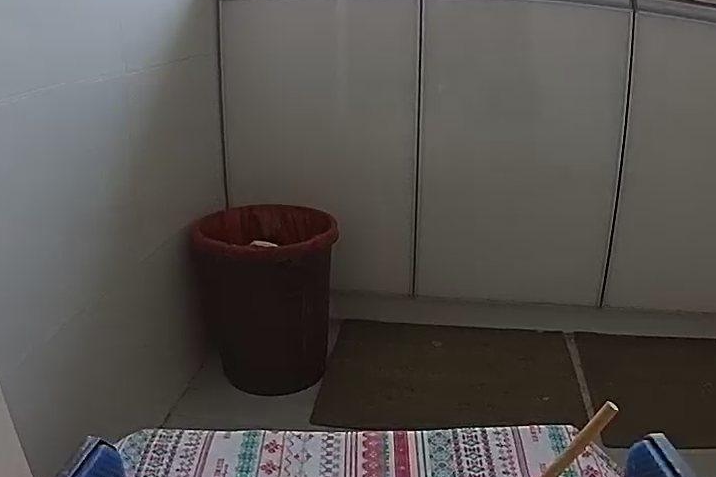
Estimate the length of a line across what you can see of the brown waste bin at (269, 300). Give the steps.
Physical span ≈ 36.9 cm
Edges: (263, 204), (263, 396)
Apparent span = 396 − 204 = 192 px
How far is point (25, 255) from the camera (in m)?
0.628
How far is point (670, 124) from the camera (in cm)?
107.0
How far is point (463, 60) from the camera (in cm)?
108.1
